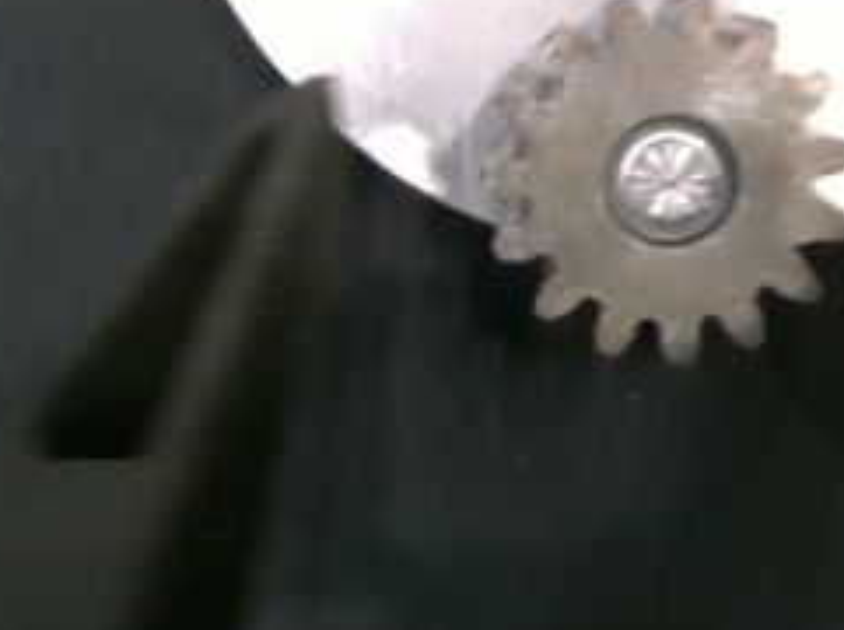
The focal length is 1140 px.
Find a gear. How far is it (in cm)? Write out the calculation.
Pixel: (660, 162)
Edges: (488, 178), (821, 178)
Span in the image = 821 - 488 = 333 px
Physical span ≈ 3.6 cm
Depth = focal length * physical span / span in the image = 1140 * 3.6 / 333 = 12.3 cm
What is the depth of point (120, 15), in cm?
15.5
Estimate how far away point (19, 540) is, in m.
0.071
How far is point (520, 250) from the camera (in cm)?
12.3
